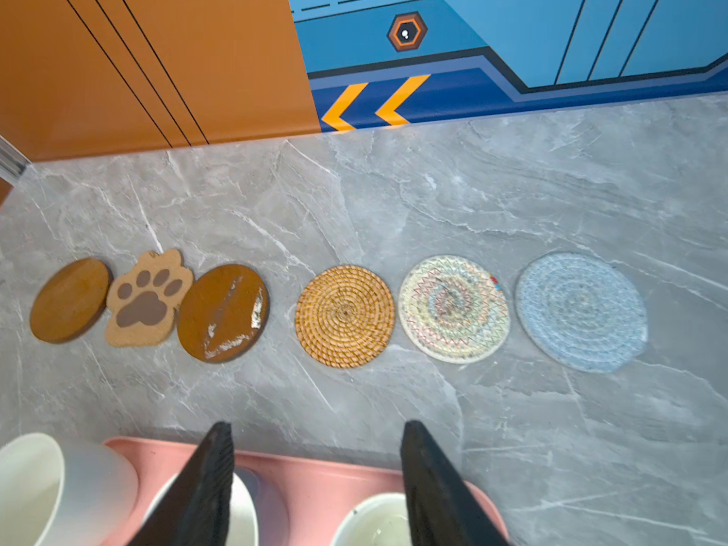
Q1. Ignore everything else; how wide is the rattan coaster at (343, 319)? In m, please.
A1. It measures about 0.104 metres.

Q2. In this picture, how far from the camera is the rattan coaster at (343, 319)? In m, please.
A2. Looks like 0.365 metres.

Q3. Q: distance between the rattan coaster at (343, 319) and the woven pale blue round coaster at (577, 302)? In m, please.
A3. Straight line: 0.221 metres.

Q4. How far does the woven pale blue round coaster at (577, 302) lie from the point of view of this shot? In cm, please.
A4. Roughly 32.3 centimetres.

